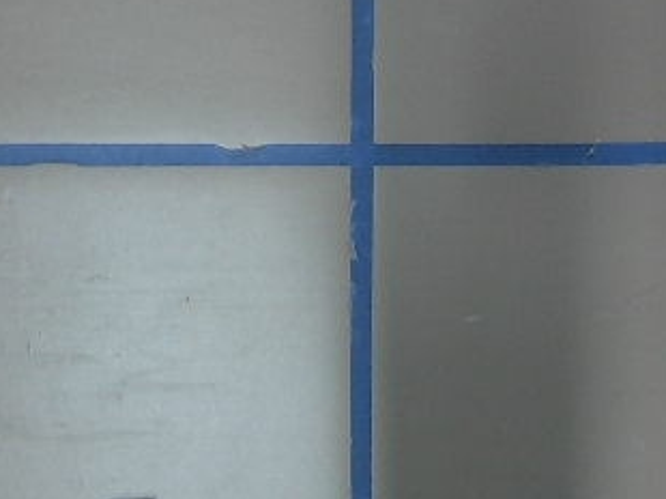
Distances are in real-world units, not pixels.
Please estimate how far pixel (x=611, y=46) lies from pixel (x=200, y=267). Answer in a sentence. The distance of pixel (x=611, y=46) from pixel (x=200, y=267) is about 20.4 cm.
Please estimate how far pixel (x=636, y=37) lies from pixel (x=523, y=312). Answer in a sentence. The distance of pixel (x=636, y=37) from pixel (x=523, y=312) is about 13.0 cm.
Please estimate how far pixel (x=432, y=93) lies from pixel (x=104, y=72). Answer in a sentence. The distance of pixel (x=432, y=93) from pixel (x=104, y=72) is about 14.2 cm.
What's the distance to pixel (x=636, y=37) from the camera position? Answer in a sentence. Pixel (x=636, y=37) sits 43.0 cm from the camera.
Along the viewing direction, how far away is pixel (x=200, y=267)? Answer in a sentence. The depth of pixel (x=200, y=267) is 45.3 cm.
Are the camera and pixel (x=432, y=93) more than 20 cm apart? Write 1 for yes and 0 for no. 1
What's the range from the camera to pixel (x=162, y=220)? Answer in a sentence. Pixel (x=162, y=220) sits 45.0 cm from the camera.
